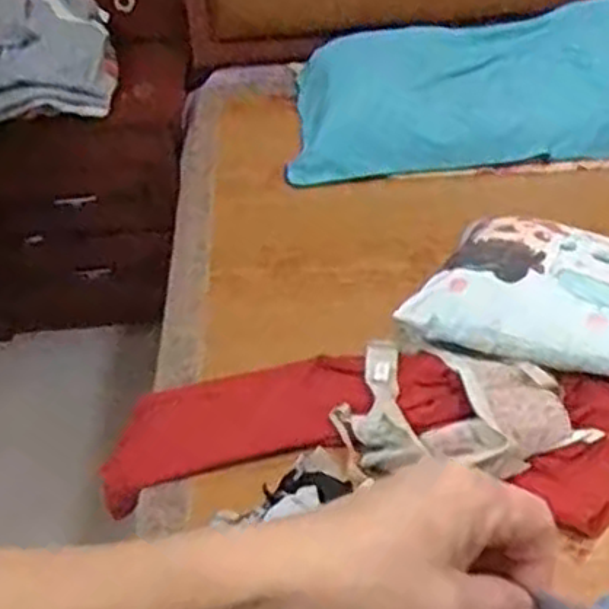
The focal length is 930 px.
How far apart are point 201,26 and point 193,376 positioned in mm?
925

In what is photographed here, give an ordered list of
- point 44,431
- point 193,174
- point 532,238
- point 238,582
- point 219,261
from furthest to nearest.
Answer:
point 44,431 > point 193,174 > point 219,261 > point 532,238 > point 238,582

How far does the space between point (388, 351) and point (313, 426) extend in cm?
14.3

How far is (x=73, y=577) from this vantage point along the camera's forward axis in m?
0.35

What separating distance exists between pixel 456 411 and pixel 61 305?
42.01 inches

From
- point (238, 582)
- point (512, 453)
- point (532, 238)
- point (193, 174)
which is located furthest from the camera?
point (193, 174)

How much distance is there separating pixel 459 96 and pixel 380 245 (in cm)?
38.7

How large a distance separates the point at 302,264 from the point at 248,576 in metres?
1.02

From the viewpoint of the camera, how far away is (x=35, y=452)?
1.80 meters

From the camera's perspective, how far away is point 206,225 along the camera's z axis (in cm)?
141.5

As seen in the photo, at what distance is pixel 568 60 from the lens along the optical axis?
1.61 metres

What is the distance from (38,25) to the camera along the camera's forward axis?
5.565 feet

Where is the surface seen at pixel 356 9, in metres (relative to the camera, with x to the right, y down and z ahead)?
(0.111, -0.633, 1.997)

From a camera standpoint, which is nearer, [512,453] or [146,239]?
[512,453]

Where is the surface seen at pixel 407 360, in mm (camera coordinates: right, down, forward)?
(123, 67, 1103)

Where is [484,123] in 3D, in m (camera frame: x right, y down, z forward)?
(0.304, -0.306, 1.559)

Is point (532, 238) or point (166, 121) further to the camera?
point (166, 121)

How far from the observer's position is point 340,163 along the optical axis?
4.944ft

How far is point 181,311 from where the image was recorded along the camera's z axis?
124.4 cm

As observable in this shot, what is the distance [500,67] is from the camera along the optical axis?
5.325ft

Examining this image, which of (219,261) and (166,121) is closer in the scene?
(219,261)

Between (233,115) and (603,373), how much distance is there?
2.792 ft

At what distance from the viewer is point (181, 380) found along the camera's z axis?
1142 mm
